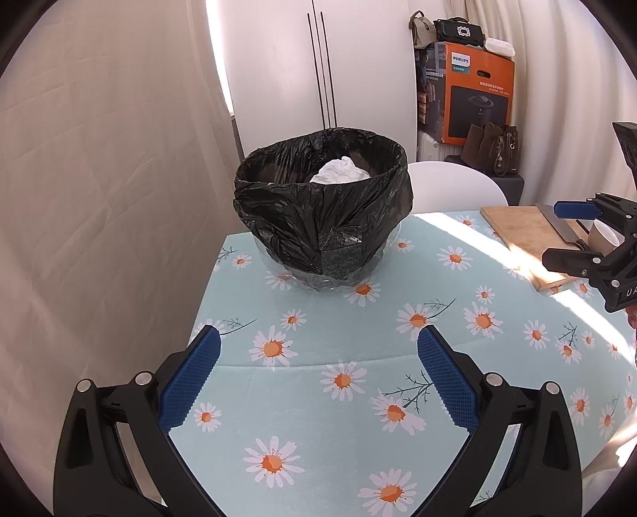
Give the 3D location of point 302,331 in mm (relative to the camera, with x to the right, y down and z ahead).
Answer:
(-21, 100, 326)

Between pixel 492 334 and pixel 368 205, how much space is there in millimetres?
255

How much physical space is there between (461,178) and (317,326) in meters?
0.513

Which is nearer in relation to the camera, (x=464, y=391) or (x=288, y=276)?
(x=464, y=391)

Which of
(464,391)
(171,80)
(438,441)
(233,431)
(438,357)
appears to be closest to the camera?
(464,391)

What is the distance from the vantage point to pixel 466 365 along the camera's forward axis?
7.2cm

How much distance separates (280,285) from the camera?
1.303 feet

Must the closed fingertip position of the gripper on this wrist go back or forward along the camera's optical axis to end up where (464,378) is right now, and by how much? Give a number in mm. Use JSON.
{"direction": "back", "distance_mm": 64}

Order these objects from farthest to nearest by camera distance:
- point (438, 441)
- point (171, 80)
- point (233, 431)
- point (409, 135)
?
point (409, 135)
point (171, 80)
point (233, 431)
point (438, 441)

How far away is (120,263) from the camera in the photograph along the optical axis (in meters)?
0.397

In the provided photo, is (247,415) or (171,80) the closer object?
(247,415)

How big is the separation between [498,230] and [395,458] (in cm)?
46.6

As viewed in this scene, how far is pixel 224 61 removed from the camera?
2.892 ft

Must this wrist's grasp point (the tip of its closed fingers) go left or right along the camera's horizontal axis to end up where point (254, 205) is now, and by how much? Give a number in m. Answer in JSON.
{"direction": "left", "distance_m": 0.068}

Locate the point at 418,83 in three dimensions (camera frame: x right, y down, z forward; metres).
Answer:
(0.562, -0.980, 1.025)

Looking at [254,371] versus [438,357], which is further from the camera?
[254,371]

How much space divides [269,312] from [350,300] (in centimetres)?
12.3

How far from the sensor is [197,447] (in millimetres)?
205

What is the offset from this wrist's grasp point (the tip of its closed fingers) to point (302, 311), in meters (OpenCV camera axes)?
(-0.021, 0.043, 0.222)

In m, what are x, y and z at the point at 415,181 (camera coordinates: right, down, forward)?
(0.244, -0.191, 0.555)

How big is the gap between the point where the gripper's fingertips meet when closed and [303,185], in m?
0.145

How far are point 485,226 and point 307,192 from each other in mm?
432

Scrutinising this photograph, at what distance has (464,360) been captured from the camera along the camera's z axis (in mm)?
75

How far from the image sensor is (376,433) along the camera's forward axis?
0.212 metres

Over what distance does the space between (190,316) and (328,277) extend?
554mm

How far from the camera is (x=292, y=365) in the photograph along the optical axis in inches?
11.38

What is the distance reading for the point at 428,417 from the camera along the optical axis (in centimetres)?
21.3
